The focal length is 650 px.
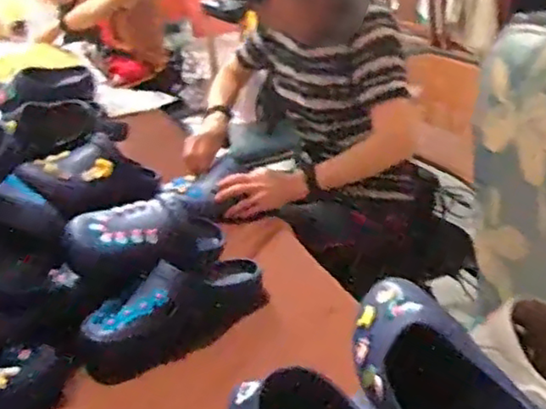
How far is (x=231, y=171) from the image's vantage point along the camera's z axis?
1.38m

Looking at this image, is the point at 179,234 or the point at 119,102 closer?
the point at 179,234

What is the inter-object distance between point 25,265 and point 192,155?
470mm

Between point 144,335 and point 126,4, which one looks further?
point 126,4

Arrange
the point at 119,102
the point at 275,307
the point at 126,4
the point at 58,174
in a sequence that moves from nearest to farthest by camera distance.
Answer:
the point at 275,307 → the point at 58,174 → the point at 119,102 → the point at 126,4

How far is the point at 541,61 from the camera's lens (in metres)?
0.64

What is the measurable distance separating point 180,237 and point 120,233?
0.339ft

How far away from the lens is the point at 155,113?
2006 mm

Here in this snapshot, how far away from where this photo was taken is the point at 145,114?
1966 millimetres

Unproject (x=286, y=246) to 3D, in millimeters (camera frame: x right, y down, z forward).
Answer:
(22, 70, 1067)

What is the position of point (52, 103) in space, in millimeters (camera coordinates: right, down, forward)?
(-417, -191, 1233)

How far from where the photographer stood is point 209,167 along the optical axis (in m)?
1.31

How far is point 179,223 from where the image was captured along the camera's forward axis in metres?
1.01

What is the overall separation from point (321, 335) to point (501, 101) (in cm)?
39.2

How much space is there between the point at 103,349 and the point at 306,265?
0.33 m

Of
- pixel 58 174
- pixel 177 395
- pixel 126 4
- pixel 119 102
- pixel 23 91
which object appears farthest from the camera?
pixel 126 4

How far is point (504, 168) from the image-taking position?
0.71m

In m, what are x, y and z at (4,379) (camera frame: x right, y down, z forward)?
(-0.330, 0.216, 0.794)

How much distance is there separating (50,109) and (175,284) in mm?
487

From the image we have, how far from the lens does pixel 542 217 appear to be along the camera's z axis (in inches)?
25.34

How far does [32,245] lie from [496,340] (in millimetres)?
617

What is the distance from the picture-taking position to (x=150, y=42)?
9.332 feet

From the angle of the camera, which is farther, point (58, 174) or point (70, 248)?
point (58, 174)
